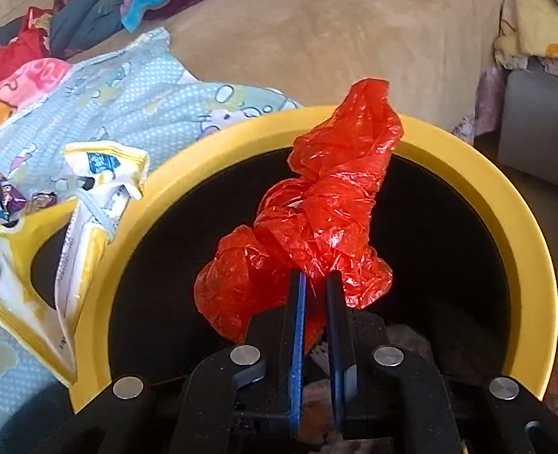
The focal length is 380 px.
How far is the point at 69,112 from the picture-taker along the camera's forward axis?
49.1cm

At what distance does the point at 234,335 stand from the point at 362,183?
80 millimetres

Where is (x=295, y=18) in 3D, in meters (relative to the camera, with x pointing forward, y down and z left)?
(0.474, -0.294, -0.018)

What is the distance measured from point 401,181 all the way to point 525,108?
517 mm

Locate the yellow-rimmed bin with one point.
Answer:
[532,228]

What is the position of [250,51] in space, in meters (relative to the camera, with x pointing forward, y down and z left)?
(0.430, -0.216, 0.039)

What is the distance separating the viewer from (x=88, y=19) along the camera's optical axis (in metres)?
0.80

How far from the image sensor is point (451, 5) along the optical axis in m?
0.46

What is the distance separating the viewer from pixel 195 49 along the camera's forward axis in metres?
0.51

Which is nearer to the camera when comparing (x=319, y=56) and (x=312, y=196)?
(x=312, y=196)

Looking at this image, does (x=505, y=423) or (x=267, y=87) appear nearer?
(x=505, y=423)

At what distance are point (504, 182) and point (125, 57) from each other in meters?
0.65

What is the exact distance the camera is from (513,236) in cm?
16.1

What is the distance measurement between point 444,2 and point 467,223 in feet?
1.45

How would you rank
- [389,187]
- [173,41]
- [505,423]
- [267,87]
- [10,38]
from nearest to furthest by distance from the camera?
[505,423] → [389,187] → [267,87] → [173,41] → [10,38]

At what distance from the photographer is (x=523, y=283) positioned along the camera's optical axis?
0.478 ft

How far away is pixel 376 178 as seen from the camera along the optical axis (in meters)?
0.16

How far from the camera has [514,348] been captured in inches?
5.25
